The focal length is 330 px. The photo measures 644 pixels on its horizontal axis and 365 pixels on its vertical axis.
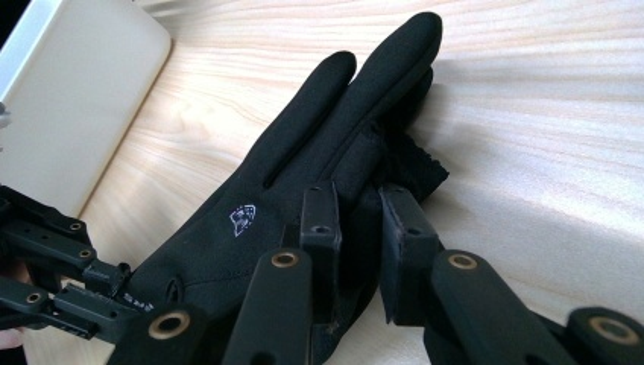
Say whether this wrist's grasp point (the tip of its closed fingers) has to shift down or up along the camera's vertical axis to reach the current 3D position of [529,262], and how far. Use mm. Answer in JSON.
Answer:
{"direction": "down", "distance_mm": 20}

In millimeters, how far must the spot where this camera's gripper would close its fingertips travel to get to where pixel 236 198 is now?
52

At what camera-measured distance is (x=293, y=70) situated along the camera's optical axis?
0.221 metres

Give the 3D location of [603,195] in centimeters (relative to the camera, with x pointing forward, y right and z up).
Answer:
(10.5, 9.1, -0.4)

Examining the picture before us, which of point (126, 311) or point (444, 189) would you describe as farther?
point (126, 311)

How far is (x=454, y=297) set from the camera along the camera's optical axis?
57 mm

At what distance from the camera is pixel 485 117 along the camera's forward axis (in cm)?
13.6

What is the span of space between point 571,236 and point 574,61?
6.8cm

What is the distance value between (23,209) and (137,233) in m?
0.082

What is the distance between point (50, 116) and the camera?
0.923 feet

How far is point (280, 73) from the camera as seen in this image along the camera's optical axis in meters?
0.229

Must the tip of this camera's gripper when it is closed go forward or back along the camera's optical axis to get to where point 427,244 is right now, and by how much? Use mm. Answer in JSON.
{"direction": "back", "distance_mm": 42}

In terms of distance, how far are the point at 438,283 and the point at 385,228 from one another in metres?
0.026

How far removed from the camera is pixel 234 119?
0.789ft

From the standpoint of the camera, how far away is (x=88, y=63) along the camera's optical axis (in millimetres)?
292

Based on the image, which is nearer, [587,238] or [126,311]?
[587,238]

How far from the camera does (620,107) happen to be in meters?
0.111

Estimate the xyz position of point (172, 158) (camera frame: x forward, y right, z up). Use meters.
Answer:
(0.271, -0.123, 0.019)

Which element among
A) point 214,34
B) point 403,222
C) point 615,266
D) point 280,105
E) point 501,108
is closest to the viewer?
point 403,222

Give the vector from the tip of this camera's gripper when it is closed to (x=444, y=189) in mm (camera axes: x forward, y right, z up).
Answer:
(23, 42, 4)

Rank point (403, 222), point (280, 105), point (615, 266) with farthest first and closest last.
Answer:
point (280, 105) > point (615, 266) > point (403, 222)

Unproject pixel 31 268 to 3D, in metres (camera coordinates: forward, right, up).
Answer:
(0.190, -0.168, -0.050)

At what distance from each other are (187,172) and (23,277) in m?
0.112

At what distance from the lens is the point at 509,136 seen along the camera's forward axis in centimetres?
12.8

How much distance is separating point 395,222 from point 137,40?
34.6 centimetres

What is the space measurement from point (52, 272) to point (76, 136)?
16.4cm

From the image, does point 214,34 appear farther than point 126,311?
Yes
